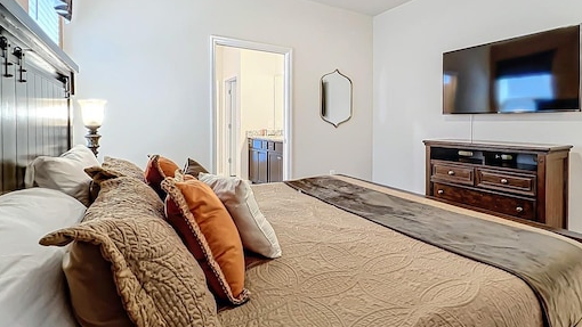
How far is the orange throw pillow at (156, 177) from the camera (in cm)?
141.3
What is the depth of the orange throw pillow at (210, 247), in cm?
95.6
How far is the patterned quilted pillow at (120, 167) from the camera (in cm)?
153.6
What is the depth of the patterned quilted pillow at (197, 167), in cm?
194.1
